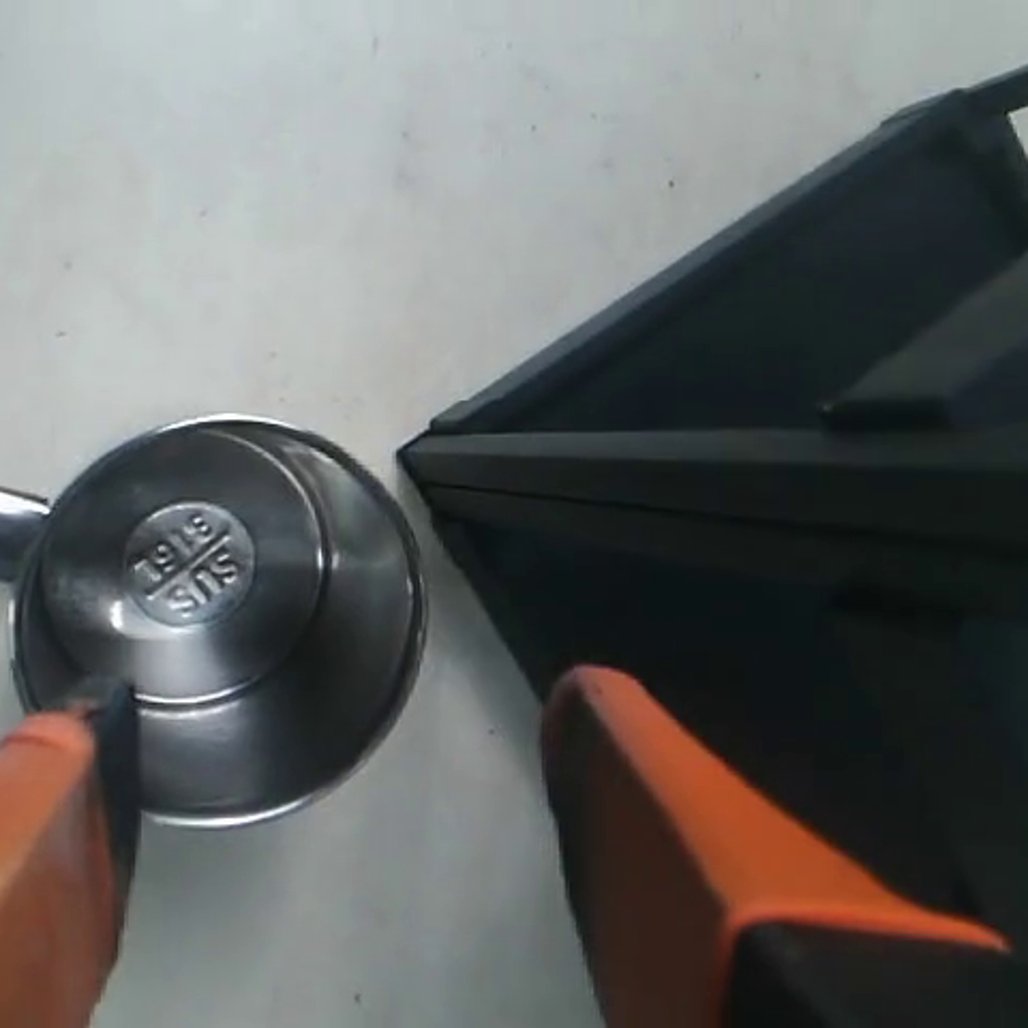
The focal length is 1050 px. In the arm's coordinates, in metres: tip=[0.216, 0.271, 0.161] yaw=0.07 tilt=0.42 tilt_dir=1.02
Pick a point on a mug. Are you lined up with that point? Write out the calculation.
Mug: at (219, 611)
Spot straight below the gripper: (195, 574)
Error right in the picture ≈ 0.007 m
Error up in the picture ≈ -0.010 m
Picture right, in the arm's axes = (cos(yaw), sin(yaw)) = (cos(0.07), sin(0.07)) = (0.998, 0.070)
Picture up, in the arm's axes = (-sin(yaw), cos(yaw)) = (-0.070, 0.998)
Move = error right · picture right + error up · picture up = 0.007 · (0.998, 0.070) + (-0.010) · (-0.070, 0.998) = (0.008, -0.009) m
Target = tip + move = (0.216, 0.271) + (0.008, -0.009) = (0.224, 0.262) m
Distance to move = √(0.008² + (-0.009)²) = 0.012 m
Lined up (within 0.02 m)? 0.012 < 0.02, so yes
